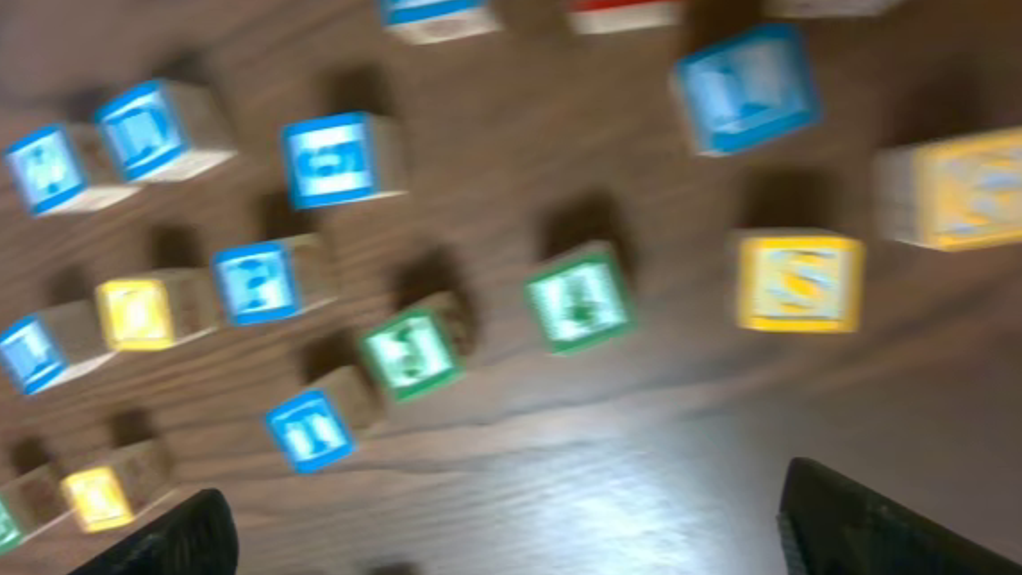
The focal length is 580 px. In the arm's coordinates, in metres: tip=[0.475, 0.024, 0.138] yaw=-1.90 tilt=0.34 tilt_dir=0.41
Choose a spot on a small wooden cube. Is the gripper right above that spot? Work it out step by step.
Small wooden cube: at (969, 190)
Where the gripper would land: (568, 356)
Gap right in the image ≈ 0.115 m
Gap up in the image ≈ 0.057 m
Image right, in the arm's axes = (cos(yaw), sin(yaw)) = (cos(-1.90), sin(-1.90)) = (-0.323, -0.946)
Image up, in the arm's axes = (-sin(yaw), cos(yaw)) = (0.946, -0.323)
Move = gap right × image right + gap up × image up = 0.115 × (-0.323, -0.946) + 0.057 × (0.946, -0.323) = (0.017, -0.127) m
Goal = tip + move = (0.475, 0.024) + (0.017, -0.127) = (0.492, -0.103) m
Length of the move = √(0.017² + (-0.127)²) = 0.128 m
Lined up (within 0.02 m)? 0.128 ≥ 0.02, so no
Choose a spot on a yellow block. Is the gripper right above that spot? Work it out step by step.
Yellow block: at (799, 297)
Where the gripper would land: (568, 356)
Gap right in the image ≈ 0.073 m
Gap up in the image ≈ 0.025 m
Image right, in the arm's axes = (cos(yaw), sin(yaw)) = (cos(-1.90), sin(-1.90)) = (-0.323, -0.946)
Image up, in the arm's axes = (-sin(yaw), cos(yaw)) = (0.946, -0.323)
Move = gap right × image right + gap up × image up = 0.073 × (-0.323, -0.946) + 0.025 × (0.946, -0.323) = (0.000, -0.077) m
Goal = tip + move = (0.475, 0.024) + (0.000, -0.077) = (0.475, -0.053) m
Length of the move = √(0.000² + (-0.077)²) = 0.077 m
Lined up (within 0.02 m)? 0.077 ≥ 0.02, so no
